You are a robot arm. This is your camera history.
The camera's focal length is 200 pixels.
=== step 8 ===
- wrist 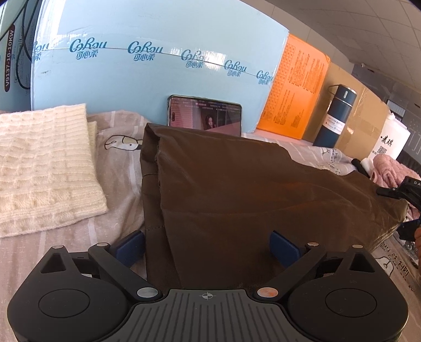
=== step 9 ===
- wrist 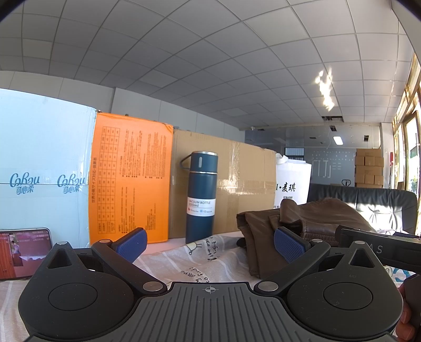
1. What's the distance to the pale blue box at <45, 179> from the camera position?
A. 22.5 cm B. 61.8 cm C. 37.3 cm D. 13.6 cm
A
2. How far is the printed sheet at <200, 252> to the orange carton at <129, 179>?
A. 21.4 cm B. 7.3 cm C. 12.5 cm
A
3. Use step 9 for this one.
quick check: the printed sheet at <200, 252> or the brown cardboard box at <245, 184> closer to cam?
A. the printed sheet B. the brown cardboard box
A
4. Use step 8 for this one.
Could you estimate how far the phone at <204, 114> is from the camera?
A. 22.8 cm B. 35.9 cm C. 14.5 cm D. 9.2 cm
B
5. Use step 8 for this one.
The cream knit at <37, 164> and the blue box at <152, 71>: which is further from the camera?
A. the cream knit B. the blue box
B
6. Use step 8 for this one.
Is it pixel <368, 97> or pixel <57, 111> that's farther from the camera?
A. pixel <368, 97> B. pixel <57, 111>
A
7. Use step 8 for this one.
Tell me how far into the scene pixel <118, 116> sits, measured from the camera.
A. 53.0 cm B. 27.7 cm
B
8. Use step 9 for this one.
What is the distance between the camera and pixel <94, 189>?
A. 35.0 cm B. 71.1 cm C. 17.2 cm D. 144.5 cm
A
